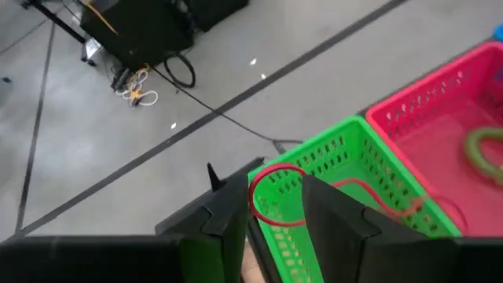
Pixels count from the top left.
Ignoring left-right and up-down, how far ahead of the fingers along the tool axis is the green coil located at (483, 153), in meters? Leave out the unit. 0.097
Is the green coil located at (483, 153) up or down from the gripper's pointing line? down
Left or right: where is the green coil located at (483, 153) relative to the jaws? right
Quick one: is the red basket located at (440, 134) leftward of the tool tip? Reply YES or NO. NO
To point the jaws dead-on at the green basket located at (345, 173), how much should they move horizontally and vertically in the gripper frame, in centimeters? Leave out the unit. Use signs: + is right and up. 7.8, -5.5
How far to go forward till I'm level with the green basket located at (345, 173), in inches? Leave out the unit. 4.9
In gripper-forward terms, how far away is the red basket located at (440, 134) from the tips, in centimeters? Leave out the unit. 12.2
